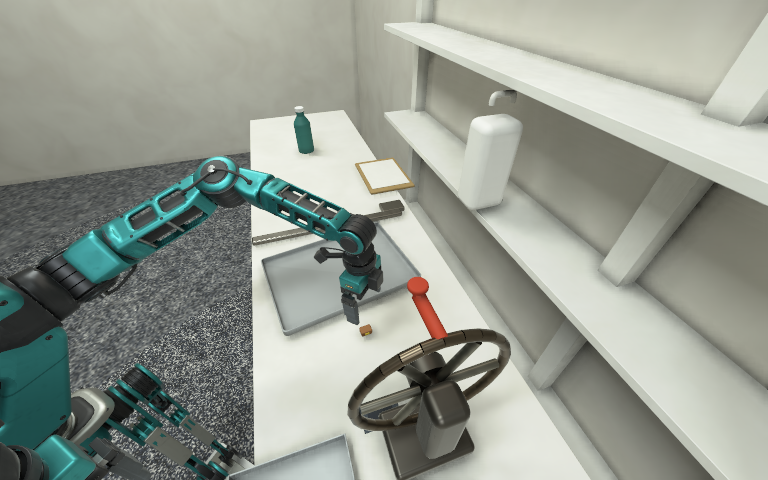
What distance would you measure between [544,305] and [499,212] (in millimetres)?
402

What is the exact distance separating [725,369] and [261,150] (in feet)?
5.95

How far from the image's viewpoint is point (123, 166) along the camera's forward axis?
3203mm

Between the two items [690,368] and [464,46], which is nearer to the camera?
[690,368]

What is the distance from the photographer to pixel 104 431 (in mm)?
709

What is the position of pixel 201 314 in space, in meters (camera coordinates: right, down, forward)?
(-1.102, 0.450, 1.870)

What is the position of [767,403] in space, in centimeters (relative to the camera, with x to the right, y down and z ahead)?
(69.5, 29.7, 56.2)

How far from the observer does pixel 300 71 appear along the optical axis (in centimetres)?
316.4

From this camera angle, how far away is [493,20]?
1.06 m

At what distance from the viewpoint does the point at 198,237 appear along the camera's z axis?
7.885ft

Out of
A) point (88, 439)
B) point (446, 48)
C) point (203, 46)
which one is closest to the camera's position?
point (88, 439)

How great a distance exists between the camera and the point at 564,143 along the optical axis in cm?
89.3

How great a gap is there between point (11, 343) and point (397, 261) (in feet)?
2.68

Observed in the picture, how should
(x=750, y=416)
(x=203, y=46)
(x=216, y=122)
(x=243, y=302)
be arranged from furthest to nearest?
(x=216, y=122) → (x=203, y=46) → (x=243, y=302) → (x=750, y=416)

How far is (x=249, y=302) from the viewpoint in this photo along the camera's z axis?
6.351 feet

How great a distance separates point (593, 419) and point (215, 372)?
1.67 m

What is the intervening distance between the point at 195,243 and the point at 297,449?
85.76 inches

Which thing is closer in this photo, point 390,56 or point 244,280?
point 244,280

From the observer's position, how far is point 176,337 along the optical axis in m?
1.75

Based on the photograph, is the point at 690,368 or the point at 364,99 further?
the point at 364,99

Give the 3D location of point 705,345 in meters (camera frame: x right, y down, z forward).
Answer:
(0.672, 0.221, 0.648)

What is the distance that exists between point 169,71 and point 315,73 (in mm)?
1323

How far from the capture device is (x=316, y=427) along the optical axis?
64.6 cm
